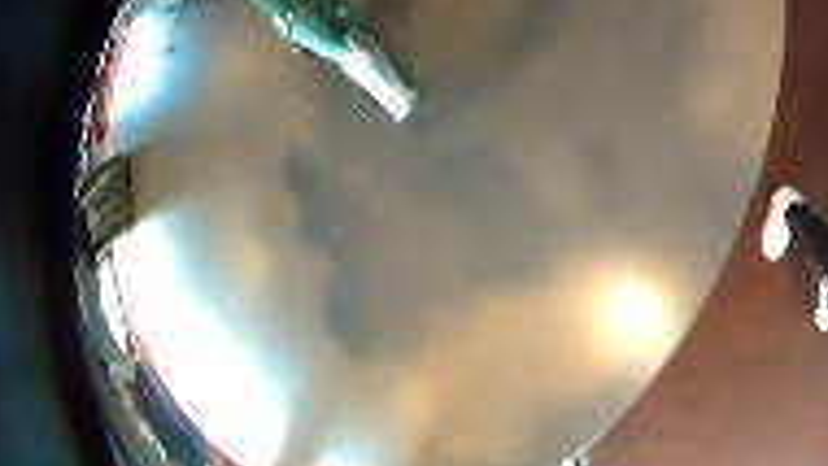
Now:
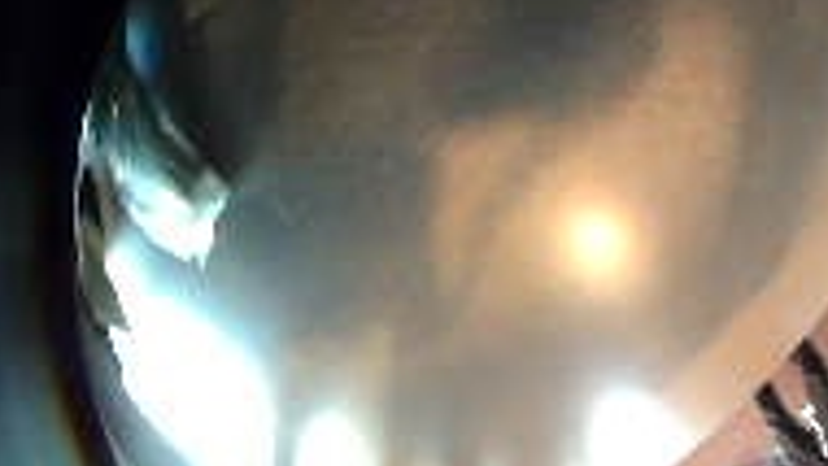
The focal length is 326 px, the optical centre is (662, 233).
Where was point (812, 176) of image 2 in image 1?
[681, 120]
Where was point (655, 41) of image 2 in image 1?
[590, 63]
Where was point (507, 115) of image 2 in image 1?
[538, 88]
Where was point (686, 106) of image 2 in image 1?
[604, 86]
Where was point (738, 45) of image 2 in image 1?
[623, 62]
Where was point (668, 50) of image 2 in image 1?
[595, 66]
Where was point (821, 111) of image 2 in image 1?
[675, 87]
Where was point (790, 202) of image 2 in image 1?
[670, 134]
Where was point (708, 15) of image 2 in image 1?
[609, 52]
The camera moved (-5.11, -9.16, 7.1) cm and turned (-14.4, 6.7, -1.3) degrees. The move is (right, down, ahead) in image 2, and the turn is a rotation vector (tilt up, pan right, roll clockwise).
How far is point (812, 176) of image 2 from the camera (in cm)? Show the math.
In image 1: (681, 120)
Lens distortion: too large to triangulate
Estimated depth: about 9.0 cm
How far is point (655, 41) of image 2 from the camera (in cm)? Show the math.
In image 1: (590, 63)
Lens distortion: too large to triangulate
Estimated depth: about 5.5 cm
